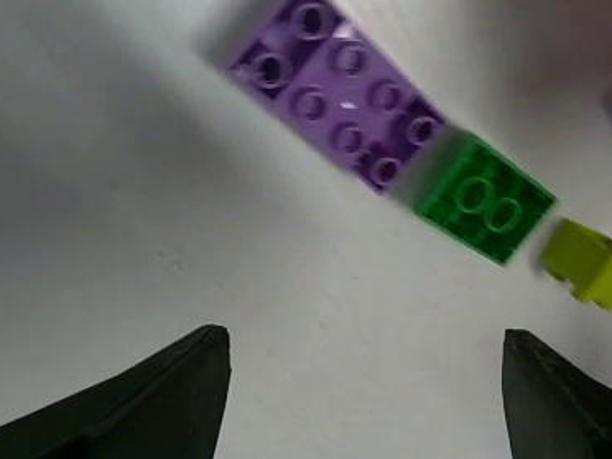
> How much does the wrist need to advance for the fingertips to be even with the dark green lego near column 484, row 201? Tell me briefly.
76 mm ahead.
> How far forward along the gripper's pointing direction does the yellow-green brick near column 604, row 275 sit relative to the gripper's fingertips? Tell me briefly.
It's 77 mm.
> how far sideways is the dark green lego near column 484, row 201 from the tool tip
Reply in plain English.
For the dark green lego near column 484, row 201: 38 mm to the right.
